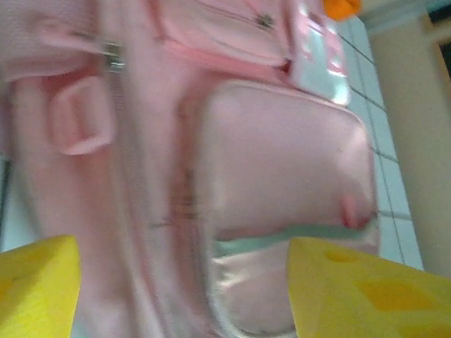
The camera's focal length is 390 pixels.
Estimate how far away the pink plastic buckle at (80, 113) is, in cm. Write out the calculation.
Real size ~ 3.4 cm
Endpoints: (74, 83), (88, 153)
Apparent size = sqrt((88 - 74)**2 + (153 - 83)**2) = 71 px
Distance from the camera = focal length * real size / apparent size = 390 * 3.4 / 71 = 18.7 cm
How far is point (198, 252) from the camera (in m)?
0.189
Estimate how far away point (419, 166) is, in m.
0.721
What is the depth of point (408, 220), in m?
0.651
